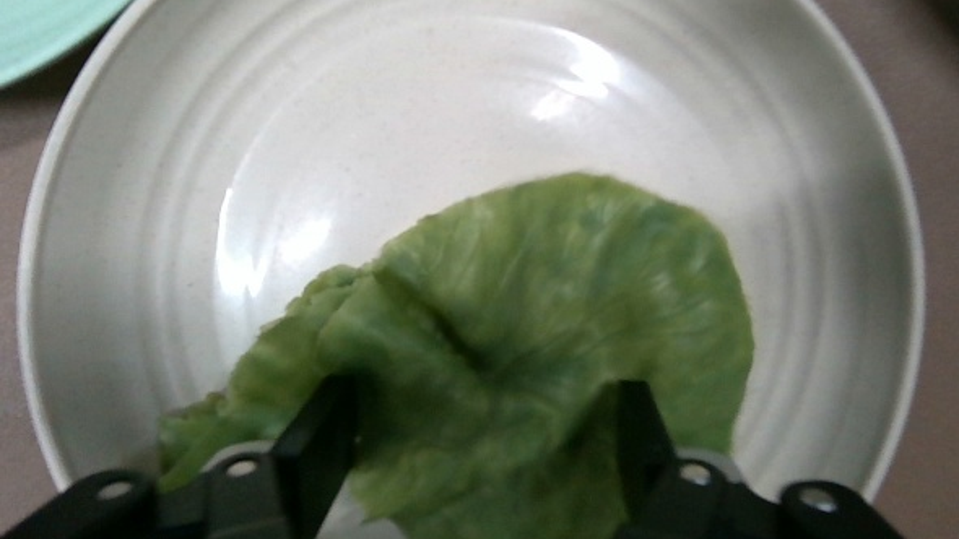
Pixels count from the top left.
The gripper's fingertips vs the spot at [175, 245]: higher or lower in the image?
Lower.
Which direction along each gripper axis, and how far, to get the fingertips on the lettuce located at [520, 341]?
0.9cm to the right; 2.9cm up; 2.0cm back.
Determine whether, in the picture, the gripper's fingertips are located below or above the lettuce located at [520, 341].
Below.
